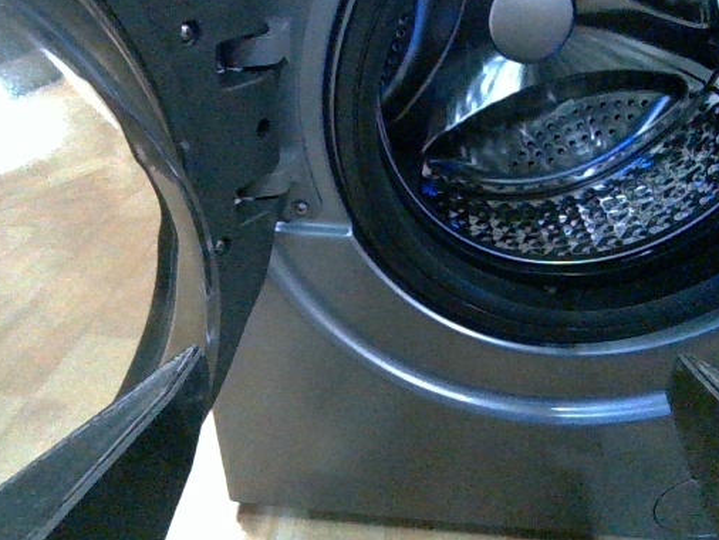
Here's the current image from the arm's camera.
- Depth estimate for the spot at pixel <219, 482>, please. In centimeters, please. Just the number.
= 64.0
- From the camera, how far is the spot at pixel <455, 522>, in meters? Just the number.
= 0.605
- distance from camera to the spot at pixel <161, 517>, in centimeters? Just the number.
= 8.6
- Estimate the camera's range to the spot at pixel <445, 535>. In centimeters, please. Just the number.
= 60.5
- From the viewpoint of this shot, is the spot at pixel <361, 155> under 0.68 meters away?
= Yes
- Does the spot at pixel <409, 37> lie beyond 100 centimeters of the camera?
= No
